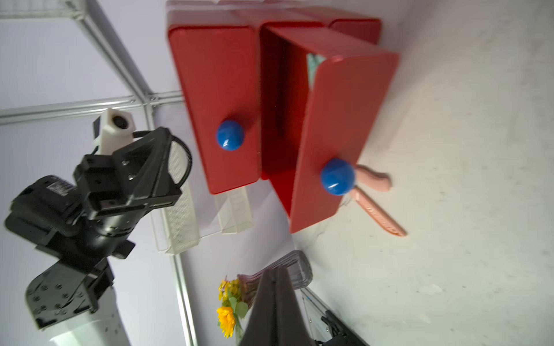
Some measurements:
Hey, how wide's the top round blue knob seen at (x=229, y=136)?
Roughly 3.0 cm
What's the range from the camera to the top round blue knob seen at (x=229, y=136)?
Roughly 21.2 cm
